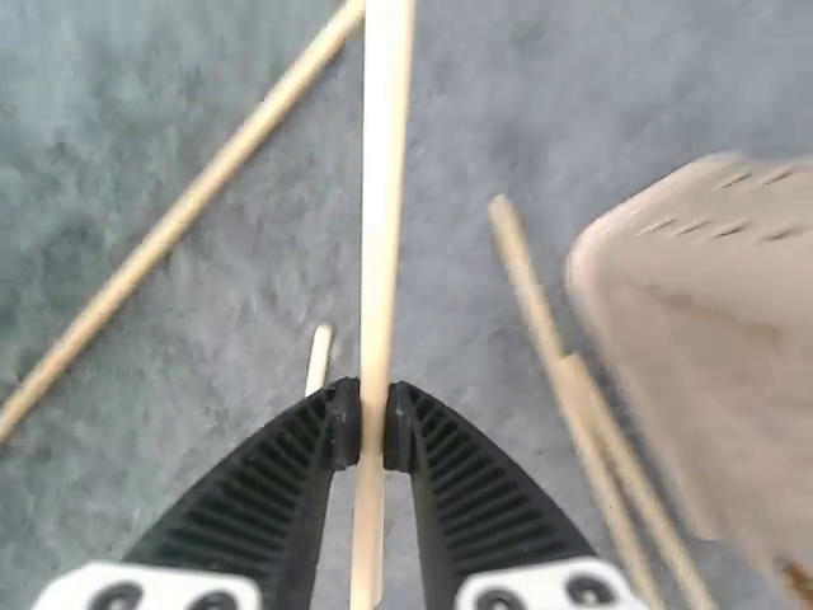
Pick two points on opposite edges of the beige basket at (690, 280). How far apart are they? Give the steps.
Actual span ≈ 14.1 cm
Edges: (690, 164), (690, 522)
Span in the image = 522 − 164 = 358 px
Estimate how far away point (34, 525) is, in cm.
19.8
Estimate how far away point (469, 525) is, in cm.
9.1
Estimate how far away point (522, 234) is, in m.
0.195
